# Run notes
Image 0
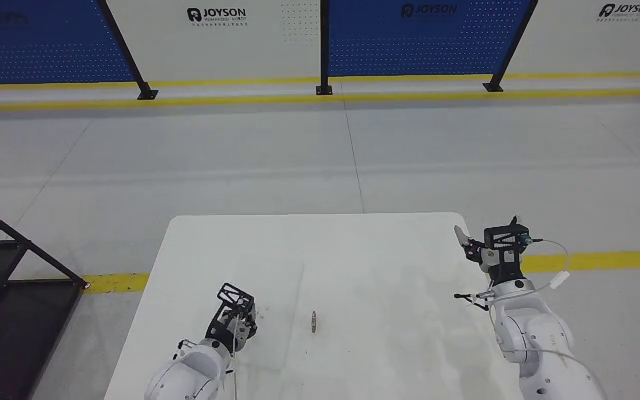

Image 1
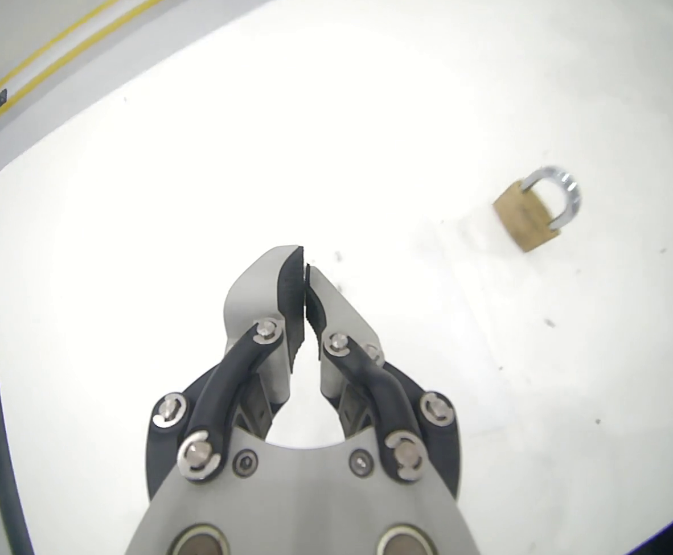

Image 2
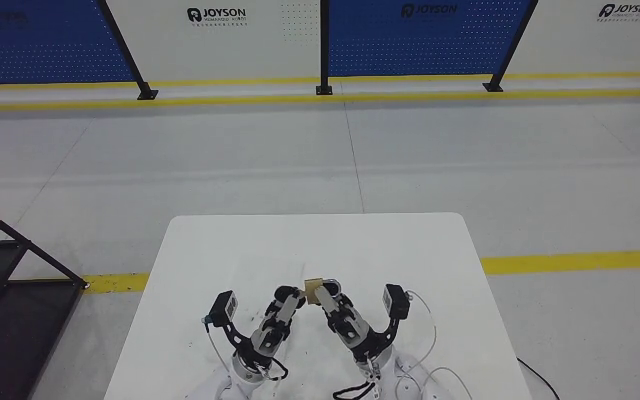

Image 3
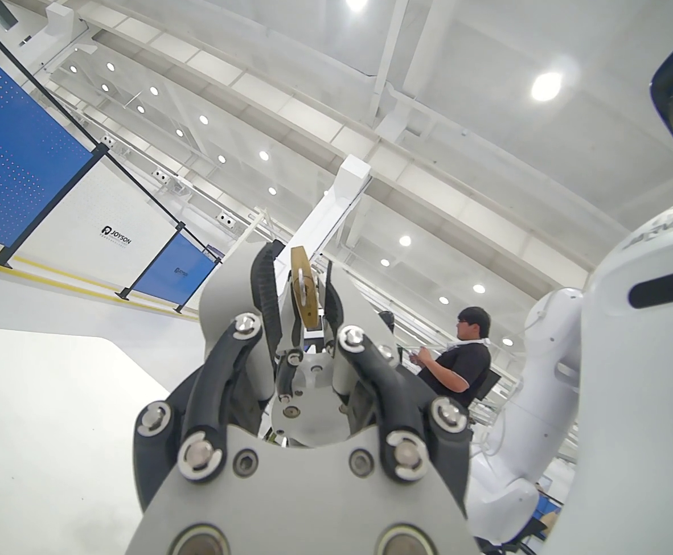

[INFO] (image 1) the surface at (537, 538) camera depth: 17.1 cm
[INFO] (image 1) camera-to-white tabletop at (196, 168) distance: 25.6 cm
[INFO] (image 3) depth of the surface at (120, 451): 35.4 cm
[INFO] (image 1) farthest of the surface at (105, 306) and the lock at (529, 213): the surface at (105, 306)
